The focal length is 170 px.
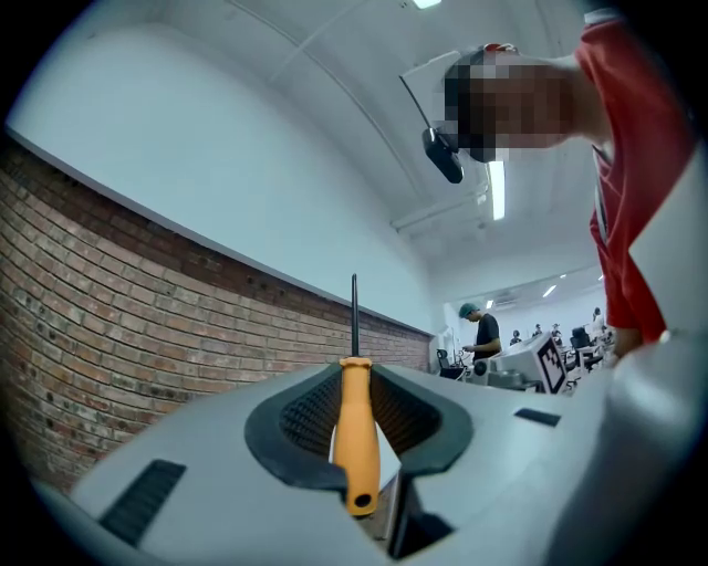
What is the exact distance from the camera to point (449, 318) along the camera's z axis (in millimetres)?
3555

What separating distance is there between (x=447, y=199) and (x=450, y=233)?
43.16 inches

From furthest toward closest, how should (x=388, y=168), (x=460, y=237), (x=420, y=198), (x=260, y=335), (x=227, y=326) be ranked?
(x=460, y=237)
(x=420, y=198)
(x=388, y=168)
(x=260, y=335)
(x=227, y=326)

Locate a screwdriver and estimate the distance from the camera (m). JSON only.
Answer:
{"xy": [357, 432], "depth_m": 0.082}

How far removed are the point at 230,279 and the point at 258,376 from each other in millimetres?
506

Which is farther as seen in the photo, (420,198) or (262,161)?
(420,198)

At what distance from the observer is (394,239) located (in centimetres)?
231.0

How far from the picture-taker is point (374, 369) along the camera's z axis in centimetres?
10.3

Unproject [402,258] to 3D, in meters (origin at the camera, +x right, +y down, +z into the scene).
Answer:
(0.706, -0.379, 2.379)

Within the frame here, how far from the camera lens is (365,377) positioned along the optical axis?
0.351 feet

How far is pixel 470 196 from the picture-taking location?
1.77 m

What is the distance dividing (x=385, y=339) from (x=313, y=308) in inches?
40.09

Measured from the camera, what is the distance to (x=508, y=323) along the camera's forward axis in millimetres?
3506

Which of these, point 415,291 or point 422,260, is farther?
point 422,260

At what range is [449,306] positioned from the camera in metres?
3.67

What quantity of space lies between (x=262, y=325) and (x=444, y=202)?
8.119 ft

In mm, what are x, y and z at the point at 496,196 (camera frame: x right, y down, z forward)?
(2014, -1246, 1783)

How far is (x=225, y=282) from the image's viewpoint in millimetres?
696
